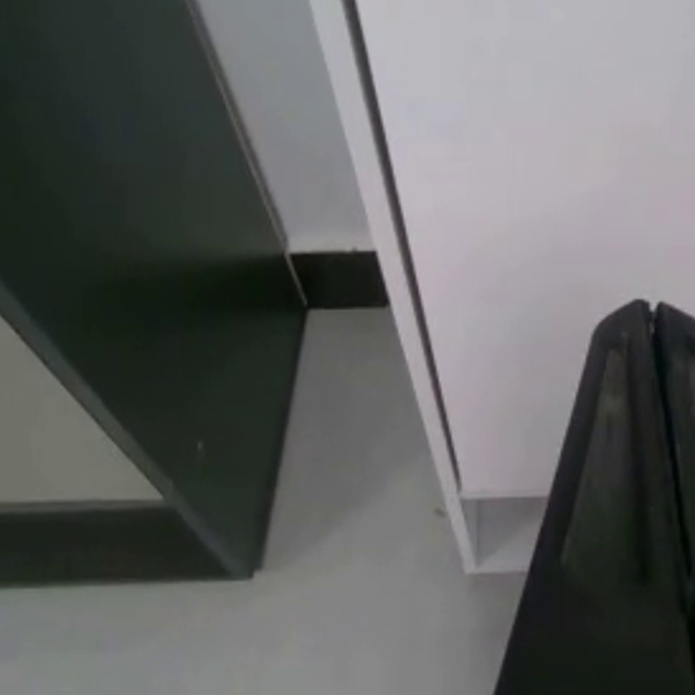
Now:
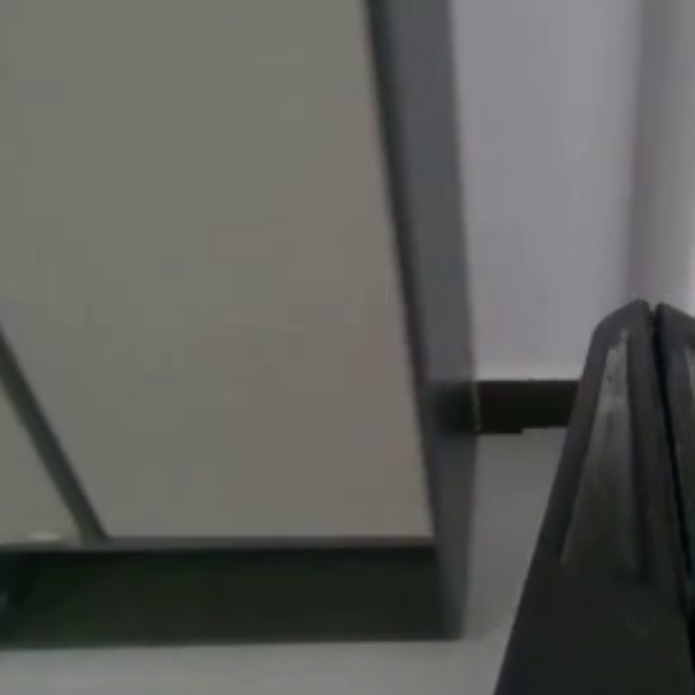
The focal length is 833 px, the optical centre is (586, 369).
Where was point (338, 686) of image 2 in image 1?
[115, 629]
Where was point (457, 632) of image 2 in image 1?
[253, 565]
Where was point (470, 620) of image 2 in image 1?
[272, 547]
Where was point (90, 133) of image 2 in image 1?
out of view
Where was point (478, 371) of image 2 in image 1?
[289, 242]
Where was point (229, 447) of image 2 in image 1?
out of view
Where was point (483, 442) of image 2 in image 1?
[312, 319]
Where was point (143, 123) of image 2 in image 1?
out of view
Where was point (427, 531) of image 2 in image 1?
[163, 487]
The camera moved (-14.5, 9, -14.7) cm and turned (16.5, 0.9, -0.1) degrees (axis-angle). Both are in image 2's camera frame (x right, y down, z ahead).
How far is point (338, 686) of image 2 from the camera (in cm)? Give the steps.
Match in image 1: (115, 629)
Lens distortion: small
Without the rotation = (115, 629) rotated by (-16.5, -0.9, 0.1) degrees = (24, 931)
Parallax in x = 24 - 338 = -314 px
Pixels from centre = 24 - 586 = -562 px
Depth = (focal length × move right - pixels from centre × move ahead) / parallax = (833 × (-14.5) - (-562) × (-14.7)) / (-314) = (-12078.5 - 8261.4) / (-314) = -20339.9 / (-314) = 64.8 cm
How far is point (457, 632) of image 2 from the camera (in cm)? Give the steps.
Match in image 1: (253, 565)
Lens distortion: small
Without the rotation = (253, 565) rotated by (-16.5, -0.9, 0.1) degrees = (195, 847)
Parallax in x = 195 - 457 = -262 px
Pixels from centre = 195 - 586 = -391 px
Depth = (focal length × move right - pixels from centre × move ahead) / parallax = (833 × (-14.5) - (-391) × (-14.7)) / (-262) = (-12078.5 - 5747.7) / (-262) = -17826.2 / (-262) = 68.0 cm
